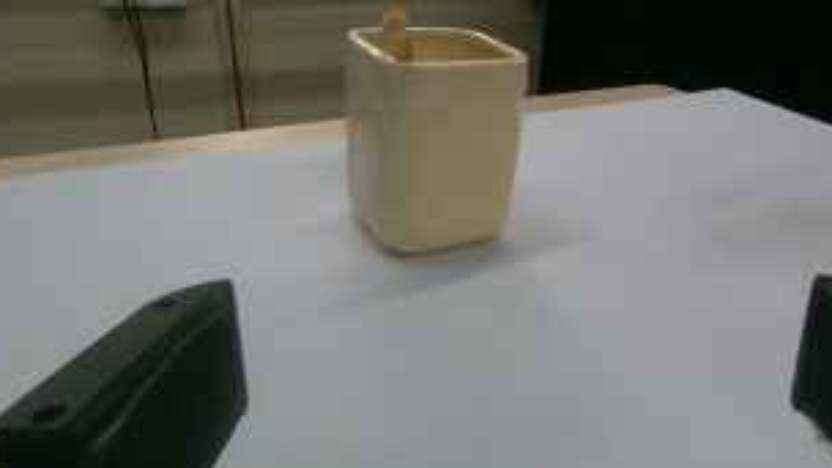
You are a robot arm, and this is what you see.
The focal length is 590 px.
The camera depth at the cup is 29.0 centimetres.
The span of the cup from edge to edge is 9.5 centimetres.
